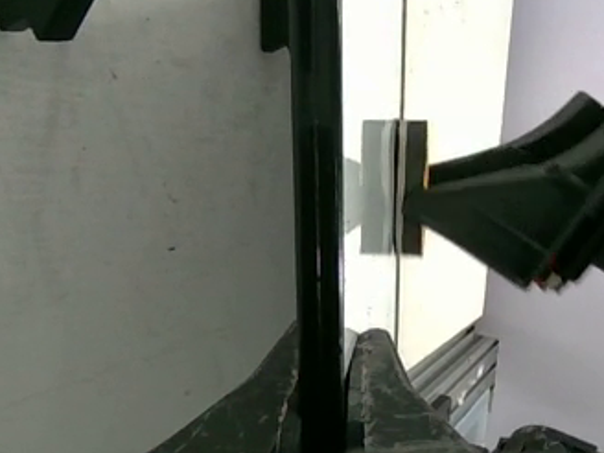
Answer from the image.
Where along the depth axis is the spot at [2, 229], counting from the camera? Reply in plain English.
Answer: I'd say 22.7cm.
Between the spot at [65, 65] and the spot at [197, 17], what's the distance? Reply in plain English.
Answer: 7.3cm or so.
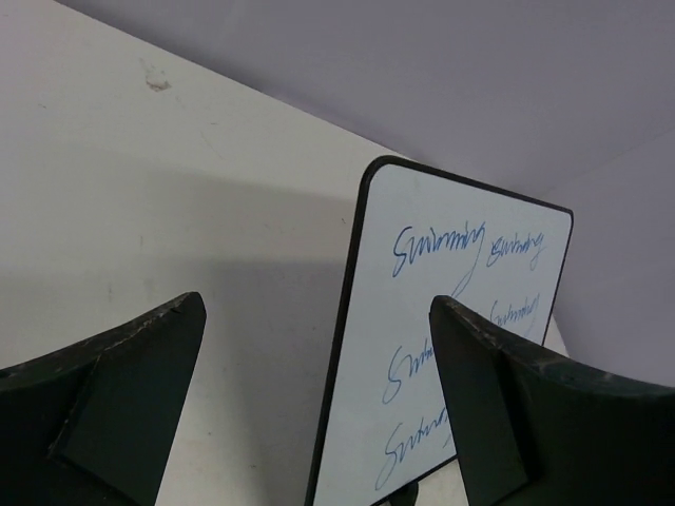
Where along the depth axis is the spot at [255, 402], counting from the camera? Reply in plain English.
Answer: I'd say 36.7cm.
Between the spot at [255, 402] and the spot at [97, 367], what's the distance? Reply in plain English.
Answer: 30.1cm or so.
